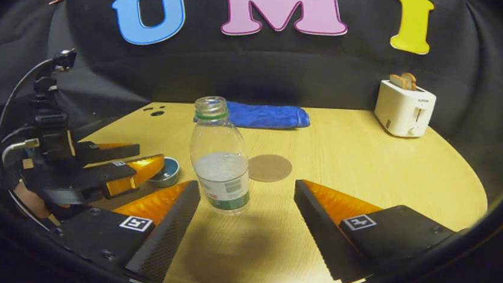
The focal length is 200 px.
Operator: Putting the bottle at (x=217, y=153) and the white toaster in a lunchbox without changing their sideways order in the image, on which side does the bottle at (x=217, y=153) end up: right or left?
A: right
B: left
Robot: B
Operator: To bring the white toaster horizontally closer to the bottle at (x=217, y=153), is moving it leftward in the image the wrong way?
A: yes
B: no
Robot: B
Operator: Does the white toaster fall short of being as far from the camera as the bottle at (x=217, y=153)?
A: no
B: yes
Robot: A
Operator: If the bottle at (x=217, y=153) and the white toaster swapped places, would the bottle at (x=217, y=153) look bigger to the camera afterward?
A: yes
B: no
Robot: B
